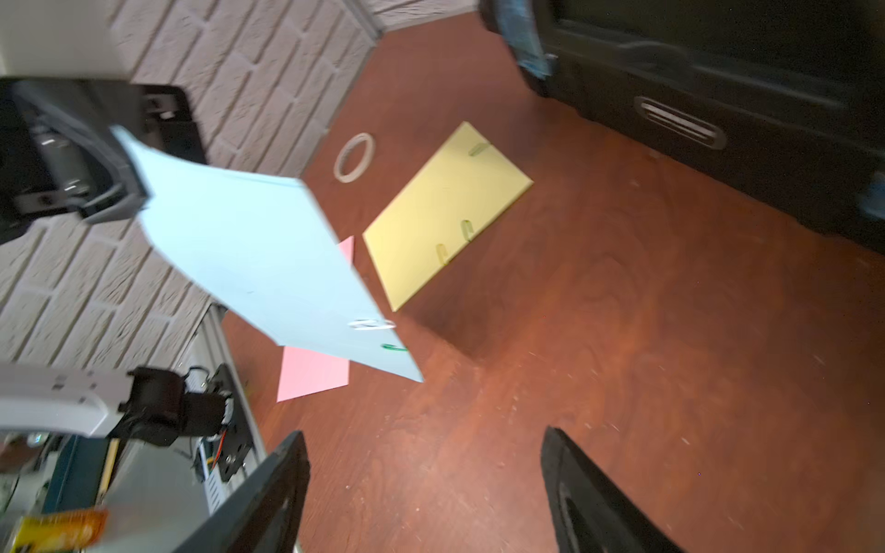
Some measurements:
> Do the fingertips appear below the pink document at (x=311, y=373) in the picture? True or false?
True.
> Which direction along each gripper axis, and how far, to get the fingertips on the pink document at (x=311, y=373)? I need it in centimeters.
Shift 16.1 cm left, 22.0 cm down and 26.0 cm forward.
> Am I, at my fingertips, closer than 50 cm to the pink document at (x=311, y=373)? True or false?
true
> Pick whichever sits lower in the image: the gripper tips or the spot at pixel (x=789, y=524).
The spot at pixel (x=789, y=524) is lower in the image.
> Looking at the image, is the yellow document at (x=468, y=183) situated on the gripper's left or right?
right
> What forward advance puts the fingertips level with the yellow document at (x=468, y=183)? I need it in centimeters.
I'd say 30.9 cm.
